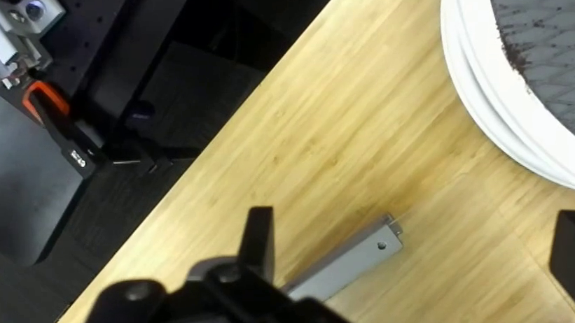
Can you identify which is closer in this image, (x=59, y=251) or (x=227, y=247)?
(x=227, y=247)

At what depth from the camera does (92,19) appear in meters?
0.472

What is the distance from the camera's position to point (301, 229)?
0.480m

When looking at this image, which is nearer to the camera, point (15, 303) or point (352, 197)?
point (352, 197)

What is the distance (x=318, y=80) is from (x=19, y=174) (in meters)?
0.299

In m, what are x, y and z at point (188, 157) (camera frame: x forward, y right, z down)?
(0.619, -0.116, -0.005)

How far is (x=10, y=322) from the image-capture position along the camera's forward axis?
1523mm

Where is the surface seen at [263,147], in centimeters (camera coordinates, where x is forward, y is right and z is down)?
(48.7, -2.2, -1.3)

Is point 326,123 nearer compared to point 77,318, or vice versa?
point 326,123

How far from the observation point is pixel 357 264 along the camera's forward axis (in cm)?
40.6

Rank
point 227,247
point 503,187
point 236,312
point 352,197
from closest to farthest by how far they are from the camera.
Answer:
1. point 236,312
2. point 503,187
3. point 352,197
4. point 227,247

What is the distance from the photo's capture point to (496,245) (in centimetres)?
43.2

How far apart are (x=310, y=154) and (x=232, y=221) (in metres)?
0.102

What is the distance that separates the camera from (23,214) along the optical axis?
51.1 centimetres

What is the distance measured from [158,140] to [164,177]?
10.4cm

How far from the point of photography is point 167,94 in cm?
129.3

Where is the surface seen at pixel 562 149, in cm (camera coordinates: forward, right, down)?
(25.8, 14.3, -0.6)

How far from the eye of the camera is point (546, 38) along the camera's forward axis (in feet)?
0.845

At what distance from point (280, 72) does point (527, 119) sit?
0.260m

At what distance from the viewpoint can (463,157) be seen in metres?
0.436

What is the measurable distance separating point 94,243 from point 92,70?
3.466ft

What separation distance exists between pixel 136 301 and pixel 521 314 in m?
0.412

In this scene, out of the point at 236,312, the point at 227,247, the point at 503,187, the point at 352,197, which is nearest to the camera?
the point at 236,312
